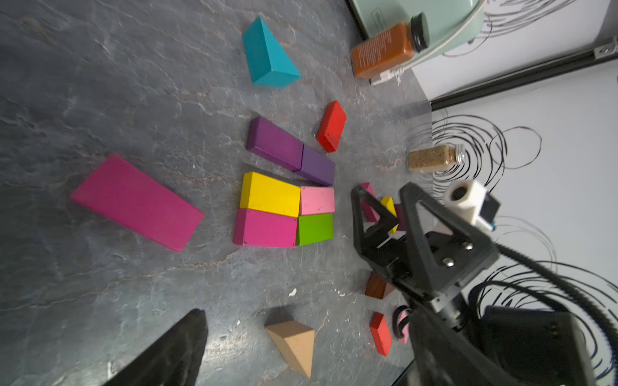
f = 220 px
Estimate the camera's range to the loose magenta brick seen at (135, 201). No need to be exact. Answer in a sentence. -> It's roughly 0.12 m from the lens.
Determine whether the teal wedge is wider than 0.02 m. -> yes
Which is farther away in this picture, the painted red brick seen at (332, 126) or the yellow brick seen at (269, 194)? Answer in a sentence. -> I think the painted red brick.
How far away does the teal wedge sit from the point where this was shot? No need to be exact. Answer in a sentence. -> The teal wedge sits about 0.19 m away.
